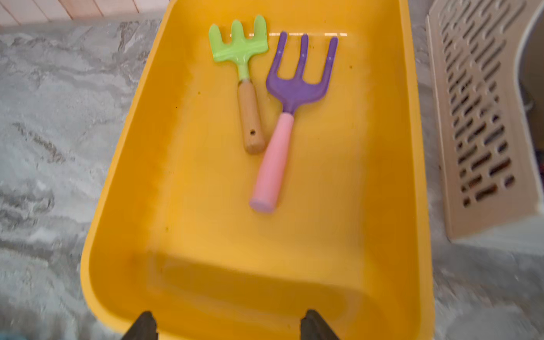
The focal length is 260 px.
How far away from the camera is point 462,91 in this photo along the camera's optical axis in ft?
0.914

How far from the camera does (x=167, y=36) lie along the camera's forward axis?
275 millimetres

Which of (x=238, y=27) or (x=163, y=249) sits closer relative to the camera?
(x=163, y=249)

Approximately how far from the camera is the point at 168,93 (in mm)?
282

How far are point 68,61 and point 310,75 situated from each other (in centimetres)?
37.8

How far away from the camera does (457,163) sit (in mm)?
265

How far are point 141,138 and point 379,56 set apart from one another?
0.264 m

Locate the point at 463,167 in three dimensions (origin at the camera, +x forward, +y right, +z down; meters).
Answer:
(0.256, 0.162, -0.001)

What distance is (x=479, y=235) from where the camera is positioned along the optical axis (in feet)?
0.769

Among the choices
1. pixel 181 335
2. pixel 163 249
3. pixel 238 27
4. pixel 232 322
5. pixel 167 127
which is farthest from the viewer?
pixel 238 27

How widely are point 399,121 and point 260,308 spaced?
0.630 ft

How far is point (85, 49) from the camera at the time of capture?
384 millimetres

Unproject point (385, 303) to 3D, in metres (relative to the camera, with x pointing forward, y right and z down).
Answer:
(0.216, 0.086, 0.098)

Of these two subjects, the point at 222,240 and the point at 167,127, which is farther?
the point at 167,127

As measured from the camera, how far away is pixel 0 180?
0.294m

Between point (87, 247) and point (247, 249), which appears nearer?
point (87, 247)

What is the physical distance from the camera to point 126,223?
0.221m

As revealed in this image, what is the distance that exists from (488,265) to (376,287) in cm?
9.9

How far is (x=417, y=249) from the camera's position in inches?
7.37

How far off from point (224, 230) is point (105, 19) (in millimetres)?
411

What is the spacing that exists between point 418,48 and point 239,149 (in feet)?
0.788

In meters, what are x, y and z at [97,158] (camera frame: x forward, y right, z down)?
(0.303, -0.225, -0.014)

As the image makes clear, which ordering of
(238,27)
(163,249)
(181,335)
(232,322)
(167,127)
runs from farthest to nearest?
(238,27), (167,127), (163,249), (232,322), (181,335)
